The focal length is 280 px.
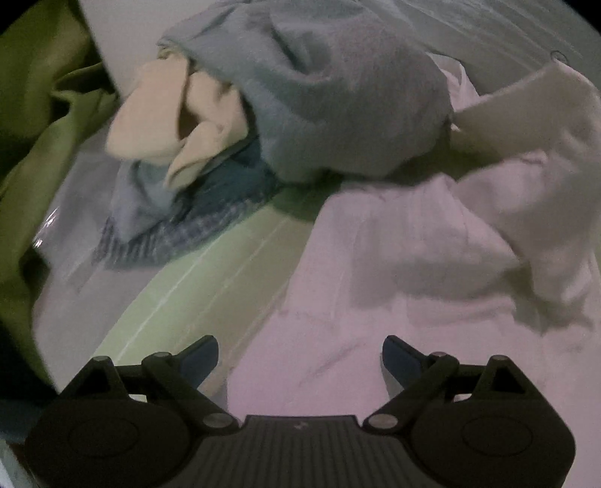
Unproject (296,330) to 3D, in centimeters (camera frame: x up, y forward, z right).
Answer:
(-4.0, 17.9, -0.2)

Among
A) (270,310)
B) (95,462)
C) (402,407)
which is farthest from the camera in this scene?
(270,310)

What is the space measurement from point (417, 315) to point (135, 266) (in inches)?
9.42

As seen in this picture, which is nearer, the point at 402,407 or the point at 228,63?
the point at 402,407

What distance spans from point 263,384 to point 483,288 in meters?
0.16

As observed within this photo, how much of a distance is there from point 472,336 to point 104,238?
0.32 meters

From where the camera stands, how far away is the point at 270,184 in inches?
9.65

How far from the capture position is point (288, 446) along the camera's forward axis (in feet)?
0.17

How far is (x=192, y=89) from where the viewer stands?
0.19m

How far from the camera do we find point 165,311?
207 mm

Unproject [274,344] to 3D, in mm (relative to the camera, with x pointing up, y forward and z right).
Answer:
(-48, 175, -16)

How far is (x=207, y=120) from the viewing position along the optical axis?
0.20 metres

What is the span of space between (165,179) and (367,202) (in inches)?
6.29

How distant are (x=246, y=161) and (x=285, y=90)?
0.08 m

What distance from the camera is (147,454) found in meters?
0.04

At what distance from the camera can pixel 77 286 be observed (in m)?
0.22

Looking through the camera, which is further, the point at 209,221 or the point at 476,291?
the point at 209,221

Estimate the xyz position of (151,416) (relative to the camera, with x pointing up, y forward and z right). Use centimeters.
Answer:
(-3.6, 5.5, -3.6)

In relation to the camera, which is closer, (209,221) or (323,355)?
(323,355)

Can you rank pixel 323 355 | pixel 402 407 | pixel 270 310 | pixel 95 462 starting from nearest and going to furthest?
pixel 95 462
pixel 402 407
pixel 323 355
pixel 270 310

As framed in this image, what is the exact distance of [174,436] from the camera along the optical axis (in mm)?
50

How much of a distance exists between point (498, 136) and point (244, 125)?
213 millimetres

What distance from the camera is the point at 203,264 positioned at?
0.23 metres
